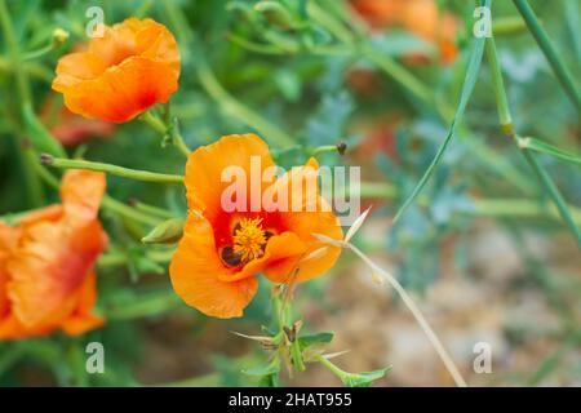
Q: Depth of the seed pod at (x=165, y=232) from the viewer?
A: Maybe 39.8 centimetres.
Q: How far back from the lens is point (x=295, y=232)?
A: 38.7 centimetres, roughly.
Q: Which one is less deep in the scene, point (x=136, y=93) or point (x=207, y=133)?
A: Point (x=136, y=93), it seems.
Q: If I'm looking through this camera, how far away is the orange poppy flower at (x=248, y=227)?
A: Close to 39.4 centimetres.
